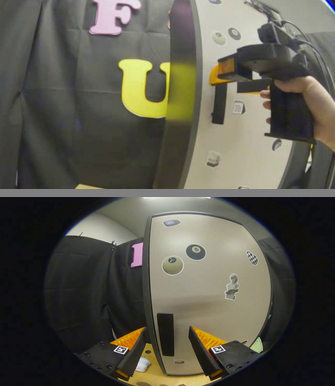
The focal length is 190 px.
Prompt: What's the range from the camera to the spot at (x=29, y=136), in cm? Digits only.
Response: 71.8

Prompt: Tell me the distance between the camera and the door stickers near (x=238, y=108). Answer in cm. Digits only.
Response: 46.2

Prompt: What's the camera depth reading for the spot at (x=161, y=171), in cm? Digits only.
Response: 64.4

Prompt: Estimate the distance from the camera to the spot at (x=22, y=186). Answer in cm. Digits only.
Response: 69.1

